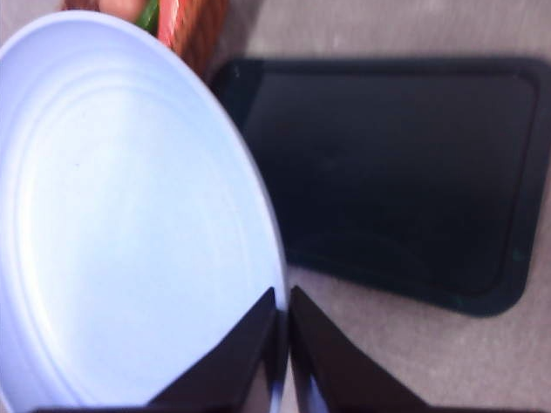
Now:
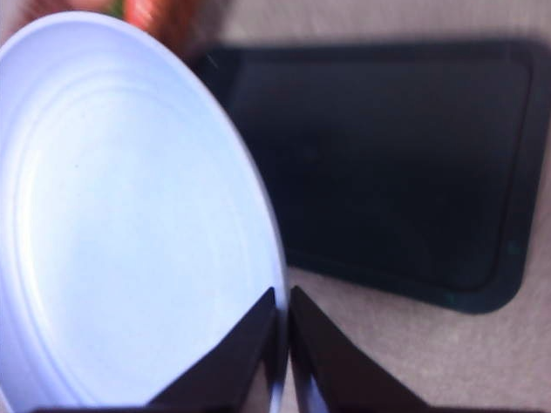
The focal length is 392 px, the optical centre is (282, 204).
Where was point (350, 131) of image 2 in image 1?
[365, 141]
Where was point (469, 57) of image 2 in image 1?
[480, 75]
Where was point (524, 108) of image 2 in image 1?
[531, 125]
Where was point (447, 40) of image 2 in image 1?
[459, 59]
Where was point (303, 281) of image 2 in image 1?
[318, 284]
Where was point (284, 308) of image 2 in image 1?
on the gripper
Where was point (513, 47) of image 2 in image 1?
[521, 67]
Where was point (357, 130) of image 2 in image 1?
[372, 141]
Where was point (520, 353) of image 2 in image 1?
[522, 355]
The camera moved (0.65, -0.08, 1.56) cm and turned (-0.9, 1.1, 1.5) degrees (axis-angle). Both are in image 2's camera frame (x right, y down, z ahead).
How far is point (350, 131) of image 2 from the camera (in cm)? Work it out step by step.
In image 1: (365, 141)
Lens distortion: small
Corrected for the turn = (365, 141) rotated by (0.9, -1.1, -1.5) degrees = (356, 133)
Parallax in x = 356 - 350 = 6 px, too small to triangulate
Estimated depth ≈ 26.2 cm
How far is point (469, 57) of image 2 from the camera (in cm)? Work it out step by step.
In image 1: (480, 75)
Lens distortion: small
Corrected for the turn = (480, 75) rotated by (0.9, -1.1, -1.5) degrees = (468, 64)
Parallax in y = 64 - 57 = 7 px, too small to triangulate
Estimated depth ≈ 23.6 cm
